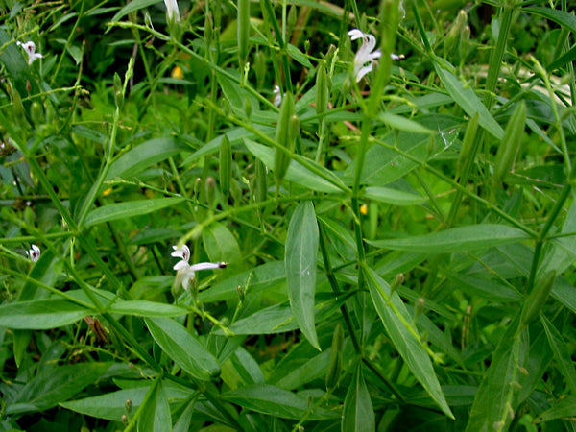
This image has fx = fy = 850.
> depth from camera for the green leaf at (457, 239)
Approx. 6.6 inches.
> Check which of the small white flower at (190, 269) and the green seed pod at (283, 137) is farther from the camera.
The small white flower.
> Straight-line distance, the green seed pod at (283, 137) to the white flower at (367, 53)?
Approx. 1.1 inches.
> If I'm looking through this camera, how far away is the white flower at (367, 53)?
Approx. 6.8 inches.
> From the camera, how far is the narrow pointed leaf at (303, 268)?
Approx. 6.6 inches.
> Range to the spot at pixel (305, 242)?
Approx. 6.7 inches.
